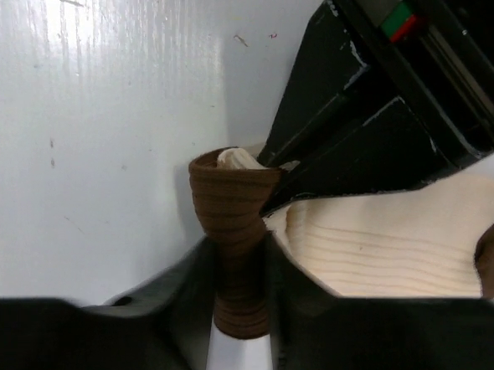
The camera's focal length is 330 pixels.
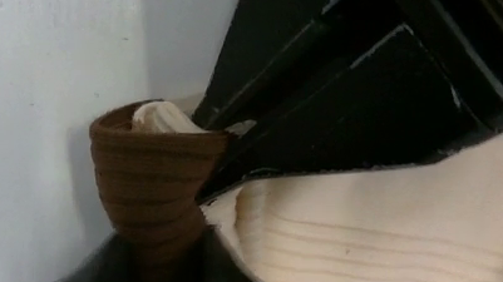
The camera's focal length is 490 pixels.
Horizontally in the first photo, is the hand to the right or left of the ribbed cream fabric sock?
left
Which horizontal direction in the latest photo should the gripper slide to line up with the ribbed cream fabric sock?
right
